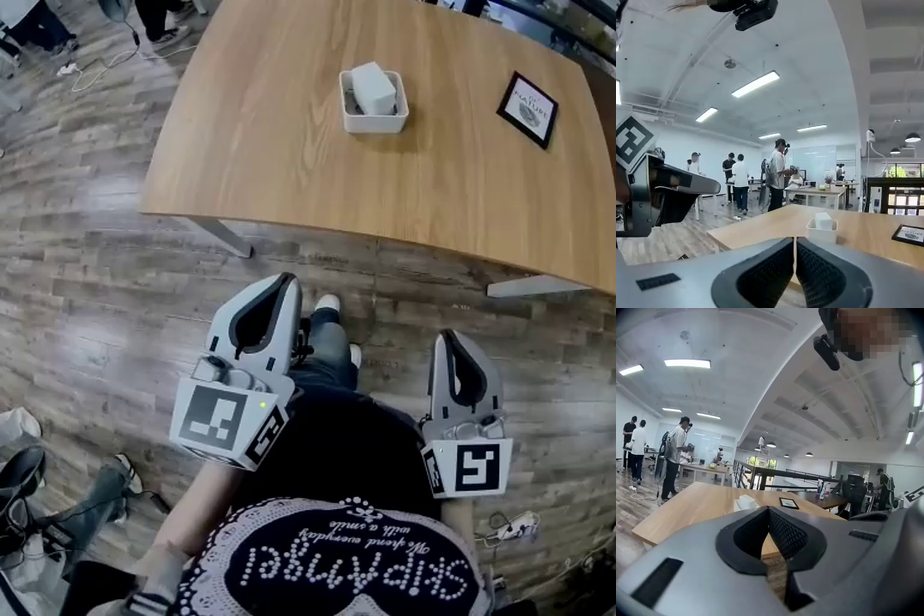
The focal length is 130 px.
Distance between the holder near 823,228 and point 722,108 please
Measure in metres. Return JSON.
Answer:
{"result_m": 5.53}
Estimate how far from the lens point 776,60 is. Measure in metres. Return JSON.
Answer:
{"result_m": 2.84}
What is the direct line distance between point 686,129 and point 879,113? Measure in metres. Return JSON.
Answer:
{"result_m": 7.46}
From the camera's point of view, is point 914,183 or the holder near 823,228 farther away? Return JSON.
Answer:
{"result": "point 914,183"}
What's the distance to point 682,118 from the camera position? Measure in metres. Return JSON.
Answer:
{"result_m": 4.90}
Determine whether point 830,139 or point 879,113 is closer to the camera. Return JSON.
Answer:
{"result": "point 879,113"}
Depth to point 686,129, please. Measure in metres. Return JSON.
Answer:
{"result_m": 5.08}
